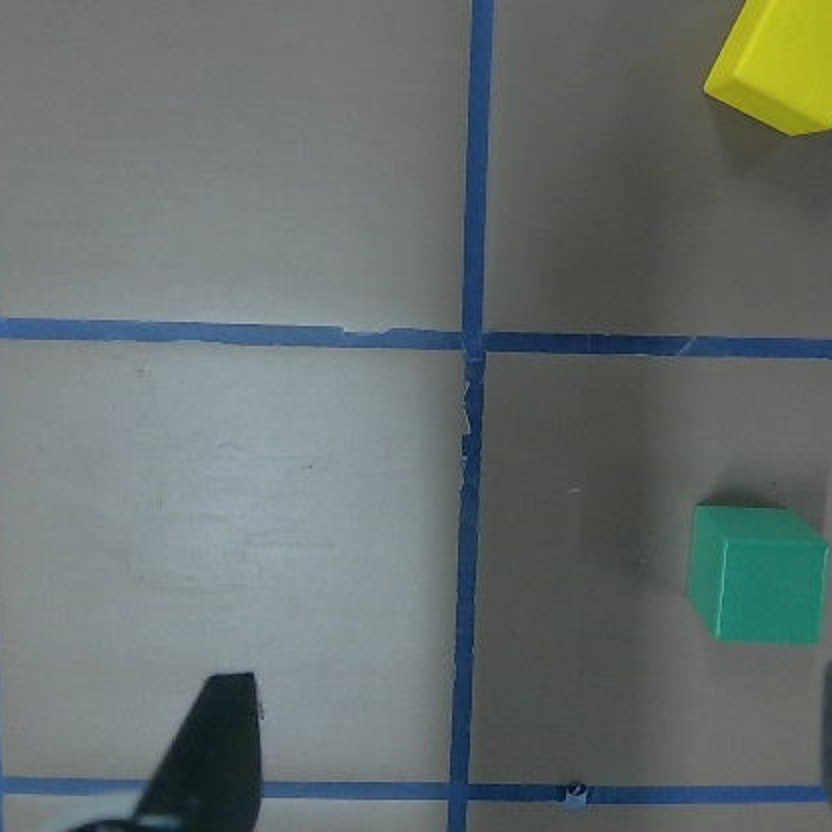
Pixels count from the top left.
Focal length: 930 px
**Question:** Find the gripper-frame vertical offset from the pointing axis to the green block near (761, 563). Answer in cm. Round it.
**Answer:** 7 centimeters down

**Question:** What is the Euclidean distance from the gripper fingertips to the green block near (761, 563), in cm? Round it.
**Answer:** 29 centimeters

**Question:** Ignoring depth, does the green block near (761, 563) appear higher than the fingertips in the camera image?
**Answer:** yes

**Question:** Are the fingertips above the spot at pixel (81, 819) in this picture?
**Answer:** yes

